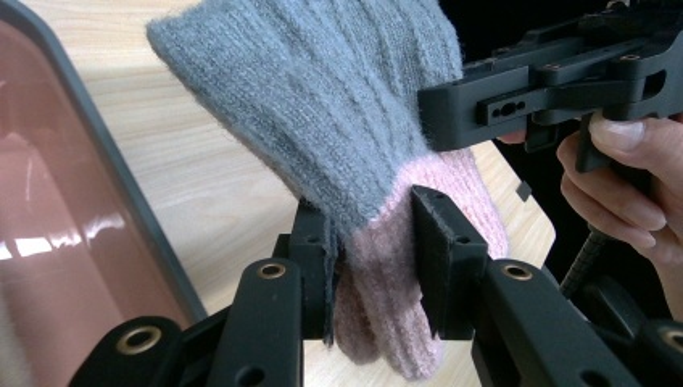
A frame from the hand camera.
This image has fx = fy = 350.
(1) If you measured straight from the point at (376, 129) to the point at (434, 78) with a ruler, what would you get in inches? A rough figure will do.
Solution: 1
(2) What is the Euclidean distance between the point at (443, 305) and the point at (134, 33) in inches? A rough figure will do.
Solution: 12
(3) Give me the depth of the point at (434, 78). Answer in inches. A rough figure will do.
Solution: 4
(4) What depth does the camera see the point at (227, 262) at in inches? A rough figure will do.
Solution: 9
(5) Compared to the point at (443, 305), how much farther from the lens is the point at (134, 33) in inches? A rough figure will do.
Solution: 8
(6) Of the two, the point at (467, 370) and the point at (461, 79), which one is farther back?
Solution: point at (467, 370)
